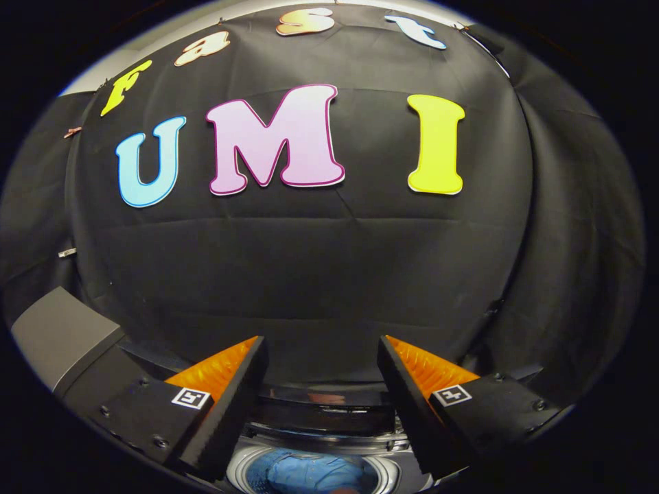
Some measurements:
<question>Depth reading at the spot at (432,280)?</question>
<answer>61.5 cm.</answer>
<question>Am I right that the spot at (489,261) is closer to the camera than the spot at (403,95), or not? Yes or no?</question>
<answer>No.</answer>
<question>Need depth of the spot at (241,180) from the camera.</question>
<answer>54.1 cm.</answer>
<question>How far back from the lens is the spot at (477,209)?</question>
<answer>53.7 cm.</answer>
